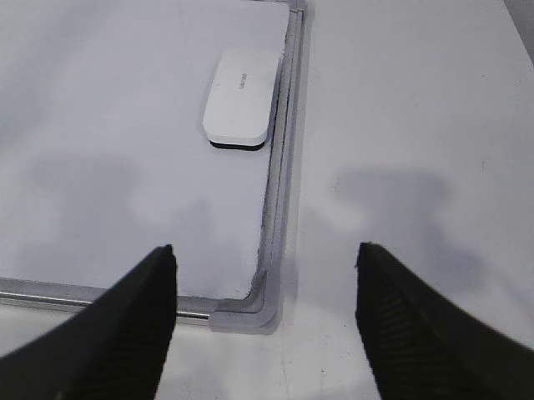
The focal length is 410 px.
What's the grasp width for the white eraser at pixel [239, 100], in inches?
Maybe 2.3 inches.
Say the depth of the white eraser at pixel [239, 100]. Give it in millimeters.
The camera is 385 millimeters from the white eraser at pixel [239, 100].
